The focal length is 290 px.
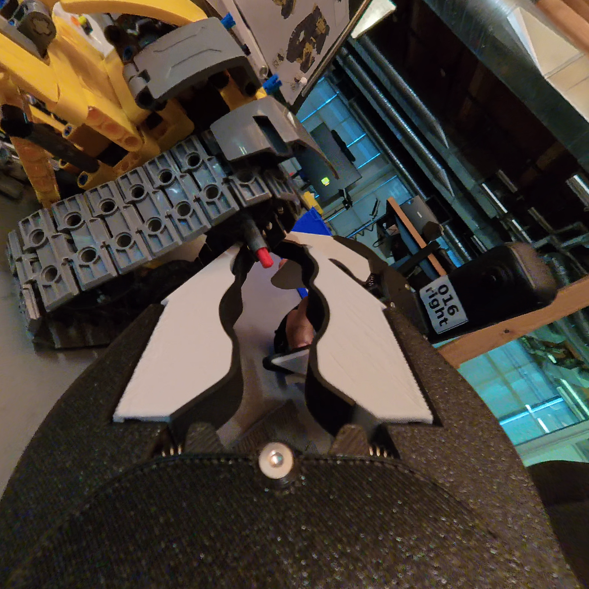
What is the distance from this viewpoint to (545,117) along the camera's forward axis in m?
2.258

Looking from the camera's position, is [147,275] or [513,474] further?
[147,275]

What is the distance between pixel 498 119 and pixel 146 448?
15.826 ft

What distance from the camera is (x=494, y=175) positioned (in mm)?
4209

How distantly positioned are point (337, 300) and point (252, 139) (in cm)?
6.1

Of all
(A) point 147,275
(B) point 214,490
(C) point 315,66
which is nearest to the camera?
(B) point 214,490

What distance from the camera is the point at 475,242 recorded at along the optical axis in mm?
5029

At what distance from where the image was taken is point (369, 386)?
7.2 centimetres

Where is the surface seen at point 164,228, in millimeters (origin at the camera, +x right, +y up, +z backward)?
(-46, 24, -99)

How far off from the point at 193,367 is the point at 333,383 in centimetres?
3.5

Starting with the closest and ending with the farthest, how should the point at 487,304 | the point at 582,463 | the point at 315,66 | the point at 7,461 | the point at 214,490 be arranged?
the point at 214,490
the point at 7,461
the point at 487,304
the point at 582,463
the point at 315,66

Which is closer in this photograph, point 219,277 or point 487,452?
point 487,452

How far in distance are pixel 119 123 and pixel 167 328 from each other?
0.070 m

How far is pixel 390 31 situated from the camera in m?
4.228

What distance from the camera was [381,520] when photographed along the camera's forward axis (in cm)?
4.8

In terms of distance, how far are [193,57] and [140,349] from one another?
0.294 ft

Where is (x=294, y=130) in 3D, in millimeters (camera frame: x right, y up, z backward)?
(0, 58, -99)

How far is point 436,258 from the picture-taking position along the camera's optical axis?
64.92 inches

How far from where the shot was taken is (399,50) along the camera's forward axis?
14.327 ft

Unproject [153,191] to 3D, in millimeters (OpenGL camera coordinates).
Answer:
(-51, 37, -100)

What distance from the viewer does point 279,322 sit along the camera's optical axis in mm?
360

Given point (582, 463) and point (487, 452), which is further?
point (582, 463)

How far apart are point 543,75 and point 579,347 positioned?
3.050 metres
